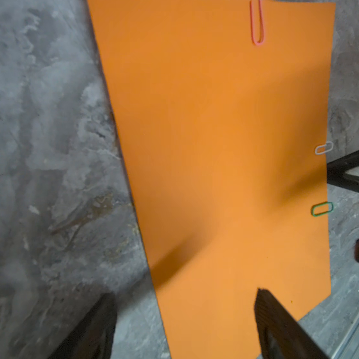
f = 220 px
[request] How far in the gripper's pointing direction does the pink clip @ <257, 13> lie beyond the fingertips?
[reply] I'd say 0.082 meters.
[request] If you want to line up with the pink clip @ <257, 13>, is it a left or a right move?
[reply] My answer: right.
